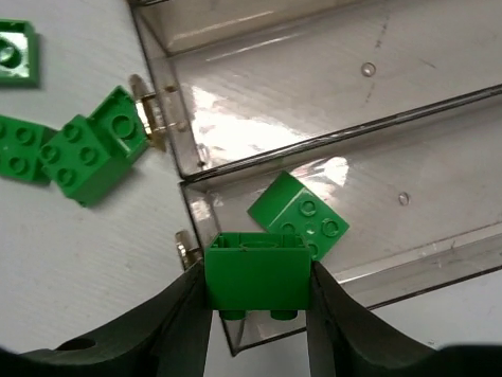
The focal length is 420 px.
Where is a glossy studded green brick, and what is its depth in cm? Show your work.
Position in the image: (13, 141)
Edge pixels: (11, 177), (24, 121)
Size in the image = √((24 - 11)² + (177 - 121)²) = 57 px
Physical size ≈ 3.1 cm
Depth = focal length × physical size / size in the image = 420 × 3.1 / 57 = 22.8 cm
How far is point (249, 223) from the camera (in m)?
0.241
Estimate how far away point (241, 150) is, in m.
0.240
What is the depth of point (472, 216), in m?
0.245
